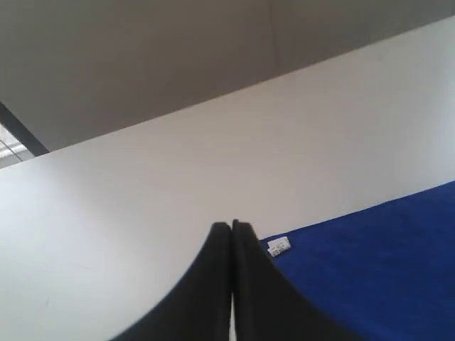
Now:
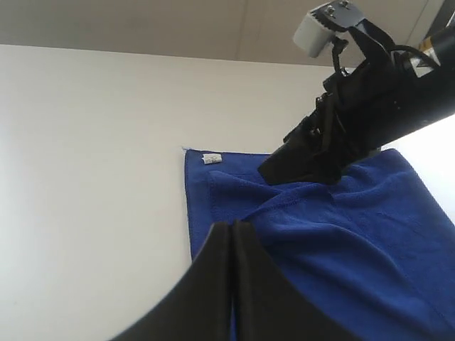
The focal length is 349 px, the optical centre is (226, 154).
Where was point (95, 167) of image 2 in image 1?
hidden
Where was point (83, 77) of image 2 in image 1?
[139, 165]
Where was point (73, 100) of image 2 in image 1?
[138, 200]
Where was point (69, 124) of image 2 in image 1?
[144, 234]
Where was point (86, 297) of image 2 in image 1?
out of view
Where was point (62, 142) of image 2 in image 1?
[144, 261]
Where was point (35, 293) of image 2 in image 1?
out of view
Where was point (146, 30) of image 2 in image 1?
[179, 70]
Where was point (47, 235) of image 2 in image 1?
out of view
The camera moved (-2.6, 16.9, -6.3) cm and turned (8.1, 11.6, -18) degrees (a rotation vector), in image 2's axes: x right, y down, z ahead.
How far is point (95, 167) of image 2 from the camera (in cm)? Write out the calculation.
Same point in image 1: hidden, so can't triangulate
Depth by eye ≈ 45.6 cm
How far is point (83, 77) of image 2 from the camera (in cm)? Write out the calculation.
Same point in image 1: (139, 165)
Lens distortion: small
Without the rotation = (139, 165) rotated by (-8.1, -11.6, 18) degrees = (52, 175)
Parallax in y = 175 - 77 = 98 px
Pixels from centre = 175 - 154 = 21 px
Depth = (focal length · move down - pixels from centre · move ahead) / parallax = (349 · 16.9 - 21 · (-6.3)) / 98 = (5898.1 - (-132.3)) / 98 = 6030.4 / 98 = 61.5 cm
